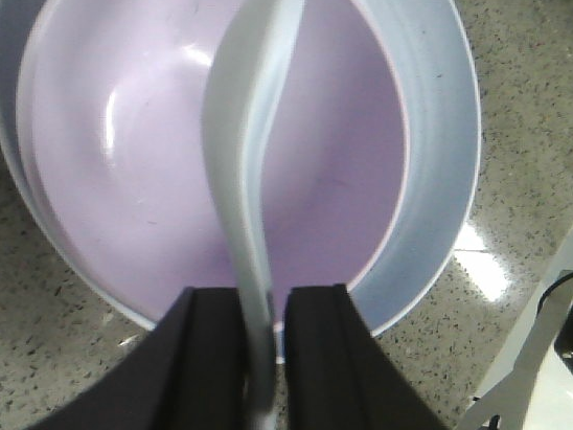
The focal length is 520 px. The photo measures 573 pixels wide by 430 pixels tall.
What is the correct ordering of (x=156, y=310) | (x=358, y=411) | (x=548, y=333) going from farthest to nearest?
(x=548, y=333), (x=156, y=310), (x=358, y=411)

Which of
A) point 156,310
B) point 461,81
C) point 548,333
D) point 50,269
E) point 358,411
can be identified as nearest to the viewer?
point 358,411

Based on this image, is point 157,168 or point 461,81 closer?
point 157,168

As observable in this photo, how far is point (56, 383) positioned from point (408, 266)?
158mm

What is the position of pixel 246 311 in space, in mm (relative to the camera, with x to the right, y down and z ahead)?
(-8, 19, 102)

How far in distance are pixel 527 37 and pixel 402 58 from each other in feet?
0.45

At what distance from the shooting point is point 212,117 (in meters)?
0.11

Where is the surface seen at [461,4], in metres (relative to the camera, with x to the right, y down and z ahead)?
(0.111, -0.134, 0.329)

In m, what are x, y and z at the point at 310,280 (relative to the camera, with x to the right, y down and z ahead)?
(0.008, 0.024, 0.186)

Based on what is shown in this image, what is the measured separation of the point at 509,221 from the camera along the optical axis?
1.065 feet

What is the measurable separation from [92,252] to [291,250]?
7.3 centimetres

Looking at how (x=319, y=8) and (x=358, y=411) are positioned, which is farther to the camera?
(x=319, y=8)

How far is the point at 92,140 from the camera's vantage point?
0.18 metres

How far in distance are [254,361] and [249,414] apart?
0.01 meters

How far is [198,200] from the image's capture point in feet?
0.71

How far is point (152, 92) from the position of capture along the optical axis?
0.693 feet

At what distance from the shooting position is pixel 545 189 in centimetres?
34.5

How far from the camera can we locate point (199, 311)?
10.4cm

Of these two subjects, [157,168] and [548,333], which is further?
[548,333]

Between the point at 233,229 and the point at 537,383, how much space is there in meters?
0.41

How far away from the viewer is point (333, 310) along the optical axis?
0.338 ft

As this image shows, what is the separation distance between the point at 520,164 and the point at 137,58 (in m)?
0.25

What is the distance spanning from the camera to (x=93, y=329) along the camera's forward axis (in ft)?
0.68
